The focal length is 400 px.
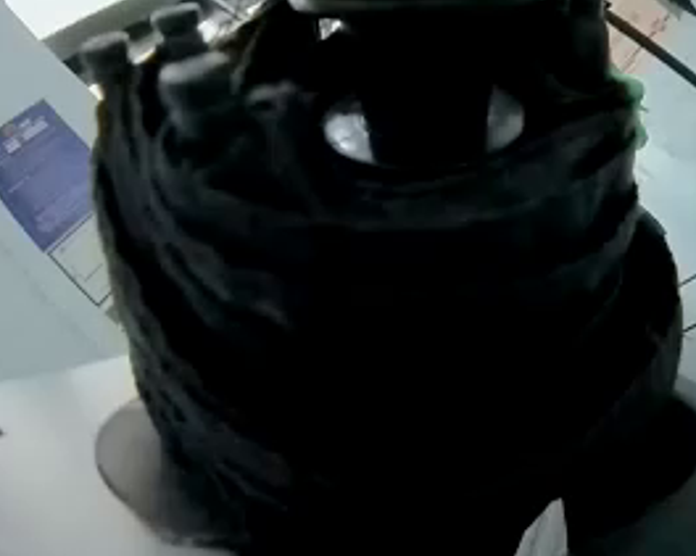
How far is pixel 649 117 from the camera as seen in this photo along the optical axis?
180.6 cm

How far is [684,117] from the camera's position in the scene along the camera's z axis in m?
1.481

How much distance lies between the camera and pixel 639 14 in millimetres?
1931

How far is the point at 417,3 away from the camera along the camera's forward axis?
7.2 cm

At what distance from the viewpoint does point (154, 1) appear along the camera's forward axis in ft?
5.599

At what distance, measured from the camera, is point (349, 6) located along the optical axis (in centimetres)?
7.7

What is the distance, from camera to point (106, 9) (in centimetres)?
153.5
